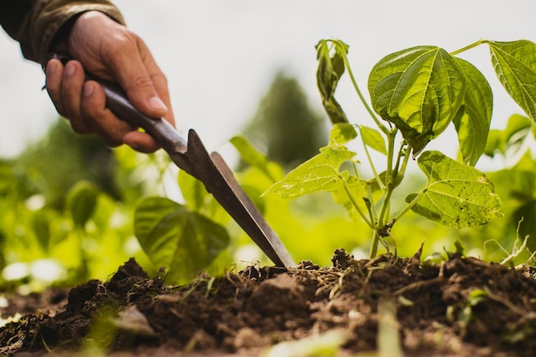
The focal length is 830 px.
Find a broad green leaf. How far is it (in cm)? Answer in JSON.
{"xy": [418, 92], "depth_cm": 61.5}
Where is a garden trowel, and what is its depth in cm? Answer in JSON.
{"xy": [201, 170], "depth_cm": 72.0}
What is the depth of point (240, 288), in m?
0.585
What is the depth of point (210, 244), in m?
0.897
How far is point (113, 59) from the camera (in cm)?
86.8
